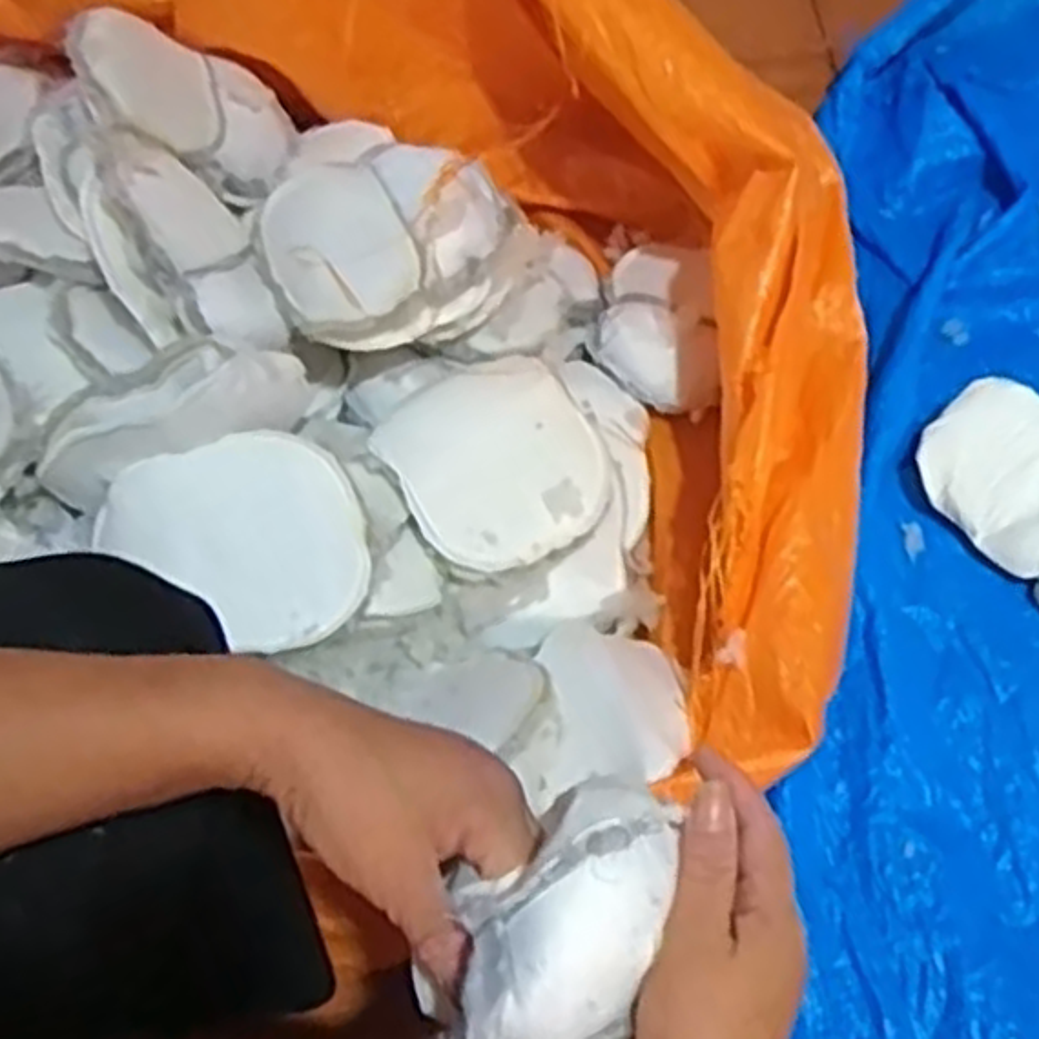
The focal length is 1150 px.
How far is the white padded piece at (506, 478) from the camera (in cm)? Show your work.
Edges: (440, 380), (547, 557)
Real span ~ 15.3 cm
Span in pixels = sqrt((547 - 440)**2 + (557 - 380)**2) = 207 px
Depth = focal length * real span / span in pixels = 1150 * 15.3 / 207 = 85.0 cm
